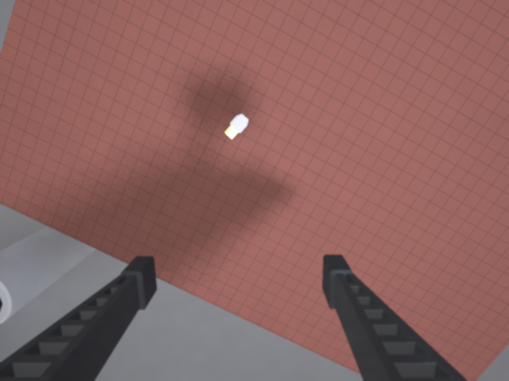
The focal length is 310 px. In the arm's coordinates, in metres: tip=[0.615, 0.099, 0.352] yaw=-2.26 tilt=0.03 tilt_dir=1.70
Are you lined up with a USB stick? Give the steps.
USB stick: pixel (237, 125)
Spot straight below the gripper: (256, 168)
Error right in the image ~ -0.022 m
Error up in the image ~ 0.053 m
Image right, in the arm's axes = (cos(yaw), sin(yaw)) = (cos(-2.26), sin(-2.26)) = (-0.636, -0.772)
Image up, in the arm's axes = (-sin(yaw), cos(yaw)) = (0.772, -0.636)
Move = error right * image right + error up * image up = -0.022 * (-0.636, -0.772) + 0.053 * (0.772, -0.636) = (0.055, -0.017) m
Goal = tip + move = (0.615, 0.099) + (0.055, -0.017) = (0.670, 0.082) m
Distance to move = sqrt(0.055**2 + (-0.017)**2) = 0.058 m
Lined up (within 0.02 m)? 0.058 >= 0.02, so no
